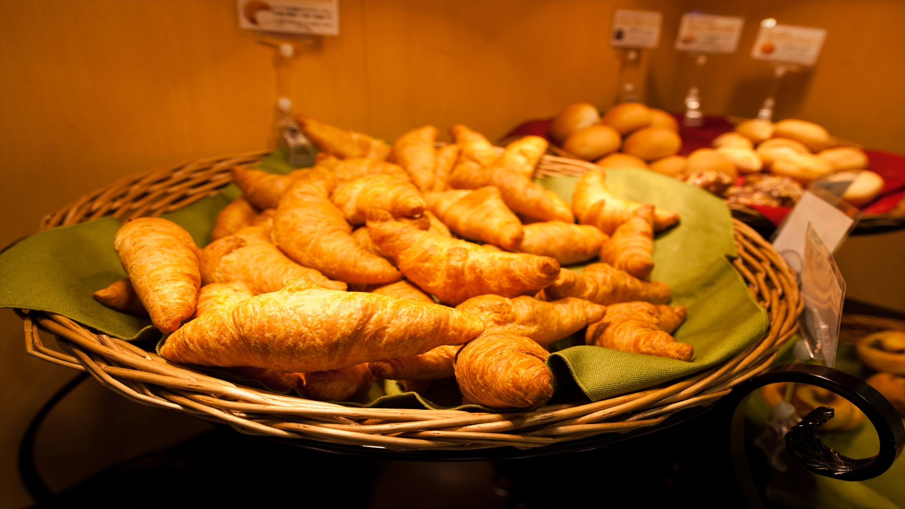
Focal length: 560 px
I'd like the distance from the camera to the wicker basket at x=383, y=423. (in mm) 263 millimeters
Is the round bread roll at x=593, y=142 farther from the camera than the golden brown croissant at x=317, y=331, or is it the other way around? the round bread roll
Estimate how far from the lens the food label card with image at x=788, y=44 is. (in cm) 63.6 centimeters
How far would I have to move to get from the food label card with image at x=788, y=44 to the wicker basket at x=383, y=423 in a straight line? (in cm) 64.2 centimeters
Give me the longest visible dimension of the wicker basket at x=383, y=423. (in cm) 36.5 centimeters
